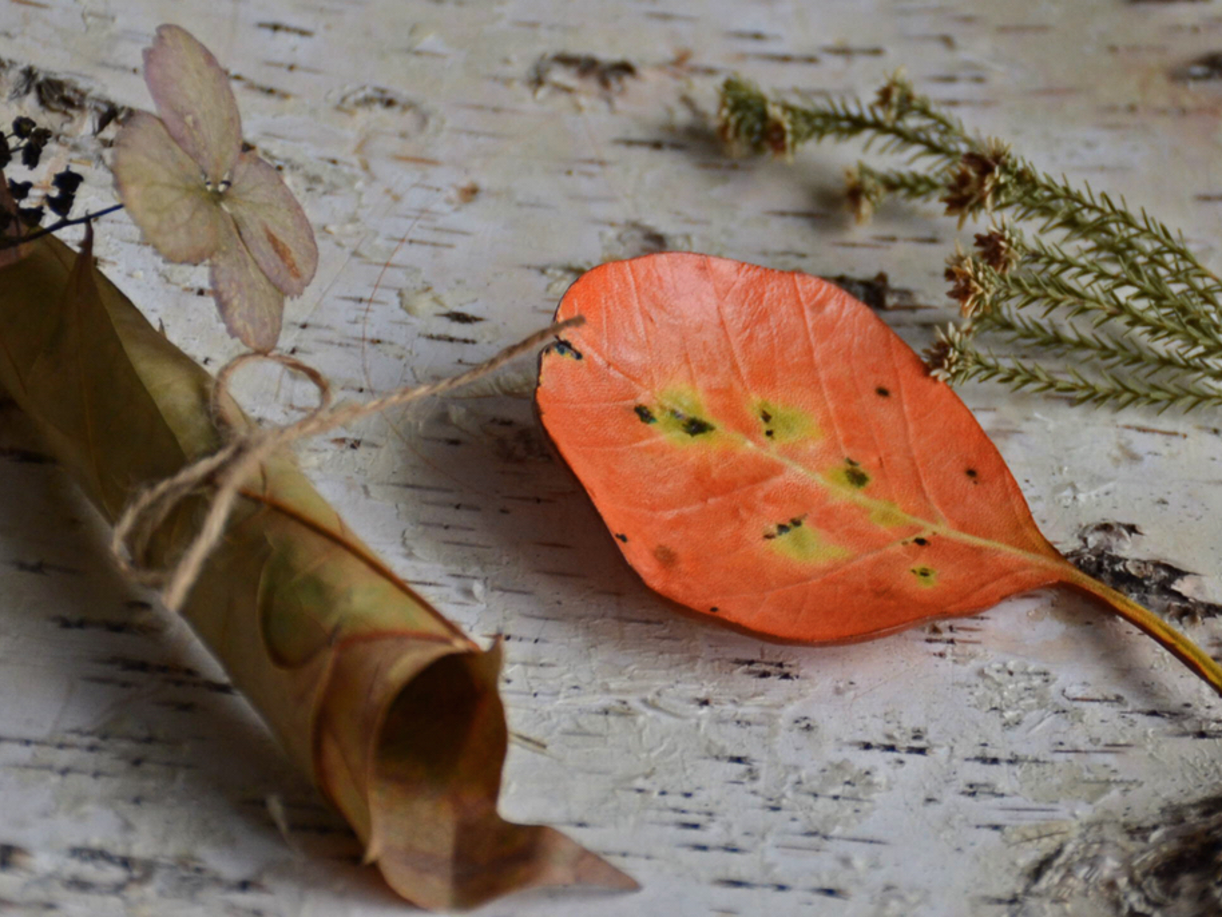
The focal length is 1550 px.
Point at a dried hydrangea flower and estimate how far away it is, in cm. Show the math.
Location: (210, 190)
Edge pixels: (146, 51), (274, 342)
Size in pixels = sqrt((274 - 146)**2 + (342 - 51)**2) = 318 px
Real size ~ 3.2 cm
Depth = focal length * real size / size in pixels = 1550 * 3.2 / 318 = 15.6 cm
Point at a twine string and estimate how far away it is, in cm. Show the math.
Location: (250, 459)
Edge pixels: (111, 552), (578, 316)
Size in pixels = sqrt((578 - 111)**2 + (552 - 316)**2) = 523 px
Real size ~ 5.1 cm
Depth = focal length * real size / size in pixels = 1550 * 5.1 / 523 = 15.1 cm
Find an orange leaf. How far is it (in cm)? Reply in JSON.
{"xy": [794, 461], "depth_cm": 18.1}
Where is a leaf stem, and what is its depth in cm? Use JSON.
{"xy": [1165, 638], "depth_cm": 17.2}
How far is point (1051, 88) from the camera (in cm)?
24.0
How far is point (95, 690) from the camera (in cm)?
15.9
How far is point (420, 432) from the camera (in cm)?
18.7
